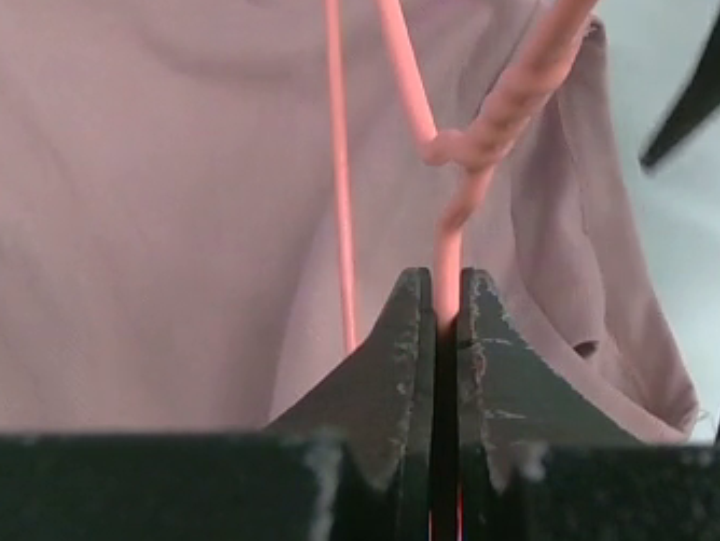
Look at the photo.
what is distance of the spot at column 464, row 404 to the camera
In centimeters, please. Round it. Leave out the unit. -> 9
Along the optical axis, what's the offset from the spot at column 572, row 417 to the spot at column 639, row 434? In centimeters, please. Round it. Leave out the unit. -> 27
Which of these is closer to the viewer: the spot at column 475, row 384 or the spot at column 596, row 244? -> spot at column 475, row 384
Depth of the spot at column 171, row 164 from the viewer? In centimeters, please. Round it. Leave out the unit. -> 34
Measure how far the spot at column 171, row 164 and the spot at column 596, row 244 are from each other. In centimeters, please. Round it. Leave out the unit. -> 18
The spot at column 481, row 225 — depth? In centimeters, please. Round it. Leave out the unit. -> 35
